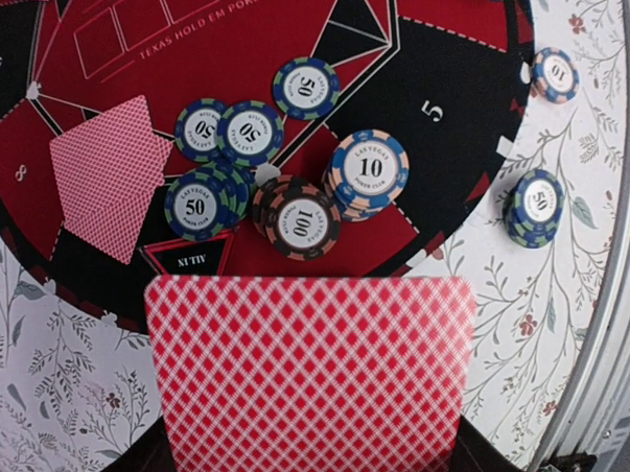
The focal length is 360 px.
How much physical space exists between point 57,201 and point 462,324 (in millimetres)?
264

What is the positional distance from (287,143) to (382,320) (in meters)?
0.162

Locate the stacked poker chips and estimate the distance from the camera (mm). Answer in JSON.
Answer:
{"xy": [369, 170], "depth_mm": 178}

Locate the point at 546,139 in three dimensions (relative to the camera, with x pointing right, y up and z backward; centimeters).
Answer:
(16.0, 6.7, -20.5)

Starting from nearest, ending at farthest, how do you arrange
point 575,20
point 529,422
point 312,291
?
point 312,291
point 575,20
point 529,422

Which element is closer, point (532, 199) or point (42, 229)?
point (532, 199)

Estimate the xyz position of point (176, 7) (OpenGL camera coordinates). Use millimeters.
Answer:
(-93, 153, -193)

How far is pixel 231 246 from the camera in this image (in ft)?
0.698

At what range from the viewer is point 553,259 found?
0.216 meters

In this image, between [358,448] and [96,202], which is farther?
[96,202]

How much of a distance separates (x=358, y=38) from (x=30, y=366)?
1.220 ft

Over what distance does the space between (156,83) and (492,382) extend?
0.317 meters

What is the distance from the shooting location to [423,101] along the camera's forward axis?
0.202 meters

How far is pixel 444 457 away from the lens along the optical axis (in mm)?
66

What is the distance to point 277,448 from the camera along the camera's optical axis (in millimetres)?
65

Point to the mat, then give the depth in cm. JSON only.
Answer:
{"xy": [440, 64], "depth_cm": 19.8}

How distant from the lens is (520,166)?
0.208m

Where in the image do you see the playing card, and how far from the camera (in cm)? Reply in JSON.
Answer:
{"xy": [309, 382], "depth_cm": 6.4}

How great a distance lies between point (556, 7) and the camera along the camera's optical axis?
190 millimetres

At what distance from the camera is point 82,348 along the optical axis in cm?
23.0
